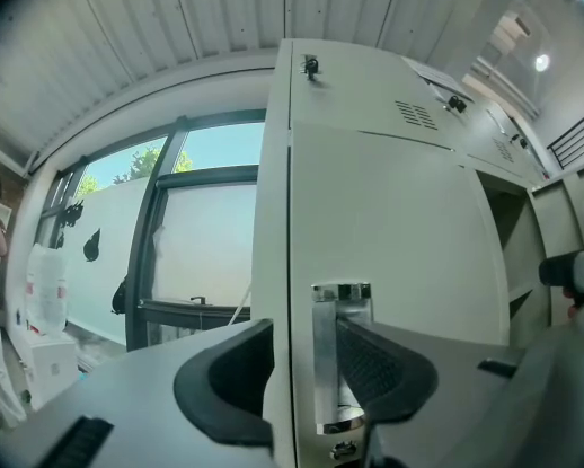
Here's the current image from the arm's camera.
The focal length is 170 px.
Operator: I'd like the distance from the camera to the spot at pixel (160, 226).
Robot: 0.967 metres
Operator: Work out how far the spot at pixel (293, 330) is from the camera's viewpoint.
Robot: 0.123 metres
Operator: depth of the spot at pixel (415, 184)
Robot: 0.165 metres
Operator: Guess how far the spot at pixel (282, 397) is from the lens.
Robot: 0.106 metres
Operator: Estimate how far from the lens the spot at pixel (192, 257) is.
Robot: 0.908 metres
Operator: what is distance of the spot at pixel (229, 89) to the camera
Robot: 1.049 metres
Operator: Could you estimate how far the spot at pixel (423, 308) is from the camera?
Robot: 0.128 metres
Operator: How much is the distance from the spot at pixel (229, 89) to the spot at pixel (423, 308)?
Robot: 1.614 metres
